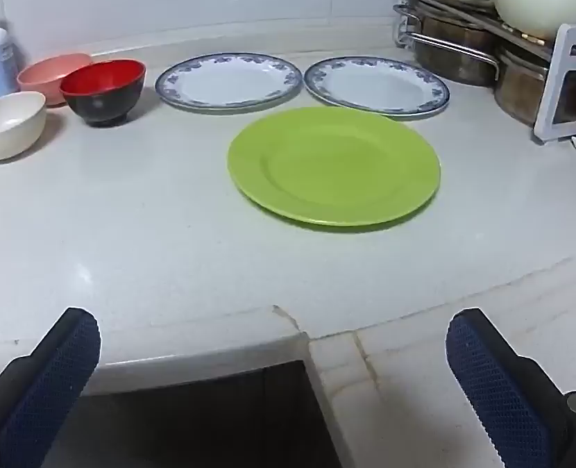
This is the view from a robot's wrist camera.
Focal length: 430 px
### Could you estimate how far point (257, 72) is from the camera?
0.648 metres

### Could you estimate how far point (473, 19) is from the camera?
0.537 metres

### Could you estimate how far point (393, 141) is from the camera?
0.468 metres

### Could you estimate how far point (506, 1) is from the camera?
0.456 metres

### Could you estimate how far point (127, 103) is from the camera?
0.496 metres

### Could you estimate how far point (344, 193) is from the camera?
0.411 metres

